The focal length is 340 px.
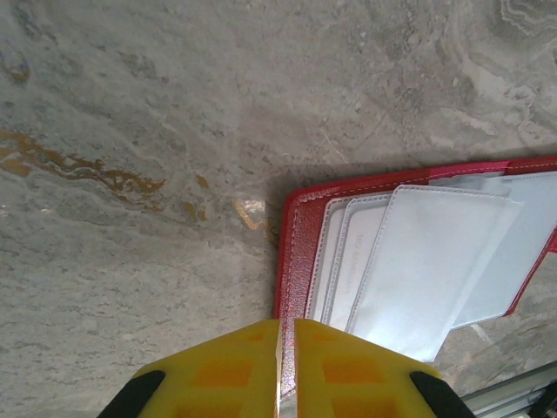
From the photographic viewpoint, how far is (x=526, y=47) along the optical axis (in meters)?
0.117

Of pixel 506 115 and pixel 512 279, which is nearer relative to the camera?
pixel 506 115

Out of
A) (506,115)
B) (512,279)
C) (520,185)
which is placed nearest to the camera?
(506,115)

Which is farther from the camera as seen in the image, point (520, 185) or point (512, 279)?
point (512, 279)

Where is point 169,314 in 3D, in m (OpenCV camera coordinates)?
(-0.038, 0.035, 0.115)

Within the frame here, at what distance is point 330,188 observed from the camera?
110 mm

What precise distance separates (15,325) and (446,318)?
0.190 meters

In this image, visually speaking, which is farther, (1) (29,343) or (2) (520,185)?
(2) (520,185)

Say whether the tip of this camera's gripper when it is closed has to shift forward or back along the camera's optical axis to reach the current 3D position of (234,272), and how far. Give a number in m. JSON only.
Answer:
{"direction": "forward", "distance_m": 0.024}

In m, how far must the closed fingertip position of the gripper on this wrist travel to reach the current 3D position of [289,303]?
0.035

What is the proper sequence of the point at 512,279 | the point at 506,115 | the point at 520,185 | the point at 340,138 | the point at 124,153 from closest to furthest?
the point at 124,153
the point at 340,138
the point at 506,115
the point at 520,185
the point at 512,279

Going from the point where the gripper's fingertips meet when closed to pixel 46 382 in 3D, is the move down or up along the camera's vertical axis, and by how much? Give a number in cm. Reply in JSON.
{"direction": "down", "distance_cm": 2.1}

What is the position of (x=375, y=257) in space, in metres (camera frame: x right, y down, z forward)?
(0.036, 0.019, 0.134)

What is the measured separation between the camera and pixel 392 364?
66mm

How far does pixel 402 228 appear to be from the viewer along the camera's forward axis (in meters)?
0.132

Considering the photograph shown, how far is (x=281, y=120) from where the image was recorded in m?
0.096

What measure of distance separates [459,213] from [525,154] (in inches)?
1.62

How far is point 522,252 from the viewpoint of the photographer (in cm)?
18.6

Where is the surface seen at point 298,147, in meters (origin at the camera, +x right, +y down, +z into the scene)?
(0.005, -0.019, 0.102)

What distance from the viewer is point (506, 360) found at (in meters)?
0.266

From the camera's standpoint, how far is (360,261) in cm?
13.3

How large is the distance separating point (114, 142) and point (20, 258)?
1.56 inches

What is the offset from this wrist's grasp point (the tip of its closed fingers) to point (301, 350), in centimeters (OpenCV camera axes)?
(0.3, -0.5, -2.1)

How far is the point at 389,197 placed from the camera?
121 millimetres

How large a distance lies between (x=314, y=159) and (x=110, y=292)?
0.074 meters

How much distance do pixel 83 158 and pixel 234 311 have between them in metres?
0.073
